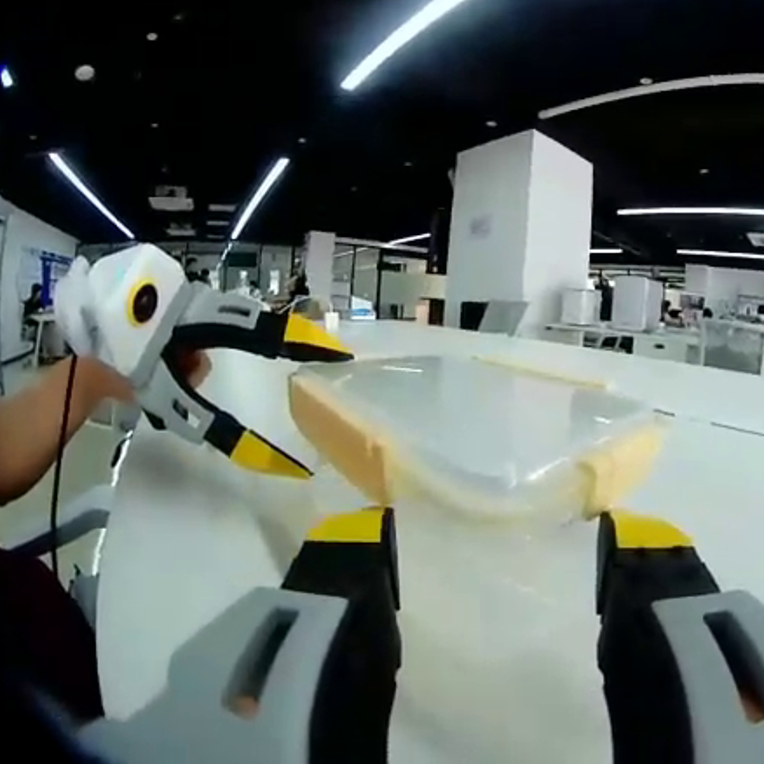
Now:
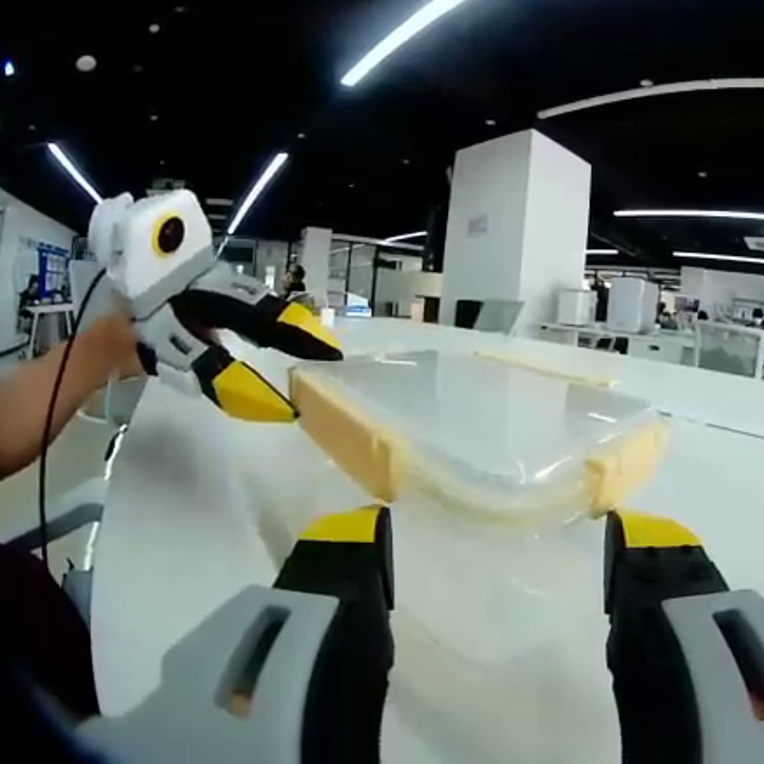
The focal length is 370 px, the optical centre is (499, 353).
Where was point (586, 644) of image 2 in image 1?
[579, 645]
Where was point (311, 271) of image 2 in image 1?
[315, 275]
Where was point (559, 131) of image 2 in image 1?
[560, 131]
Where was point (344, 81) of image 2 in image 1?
[344, 85]
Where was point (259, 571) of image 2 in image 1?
[262, 572]
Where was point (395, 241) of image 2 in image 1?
[398, 244]
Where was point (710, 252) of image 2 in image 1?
[714, 248]
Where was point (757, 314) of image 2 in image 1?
[762, 311]
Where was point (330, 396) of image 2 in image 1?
[327, 402]
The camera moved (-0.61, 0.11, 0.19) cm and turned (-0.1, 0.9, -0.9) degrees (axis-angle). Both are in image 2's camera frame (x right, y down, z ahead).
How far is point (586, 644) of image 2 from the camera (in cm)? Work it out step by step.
Match in image 1: (579, 645)
Lens distortion: too large to triangulate
Depth: about 10.7 cm
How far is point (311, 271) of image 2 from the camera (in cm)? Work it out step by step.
Match in image 1: (315, 275)
Lens distortion: too large to triangulate
Depth: about 565.6 cm
